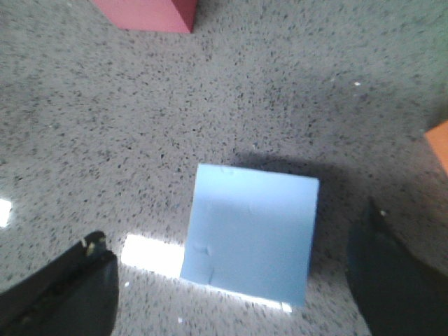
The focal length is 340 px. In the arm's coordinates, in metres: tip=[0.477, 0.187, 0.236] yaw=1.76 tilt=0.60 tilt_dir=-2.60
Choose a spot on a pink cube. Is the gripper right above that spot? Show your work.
Pink cube: pixel (162, 15)
Spot straight below the gripper: (255, 245)
Gap right in the picture ≈ -0.062 m
Gap up in the picture ≈ 0.152 m
Picture right, in the arm's axes = (cos(yaw), sin(yaw)) = (cos(1.76), sin(1.76)) = (-0.188, 0.982)
Picture up, in the arm's axes = (-sin(yaw), cos(yaw)) = (-0.982, -0.188)
Move = gap right × picture right + gap up × picture up = -0.062 × (-0.188, 0.982) + 0.152 × (-0.982, -0.188) = (-0.138, -0.089) m
New position = tip + move = (0.477, 0.187) + (-0.138, -0.089) = (0.339, 0.098) m
Length of the move = √((-0.138)² + (-0.089)²) = 0.164 m
Lined up (within 0.02 m)? 0.164 ≥ 0.02, so no
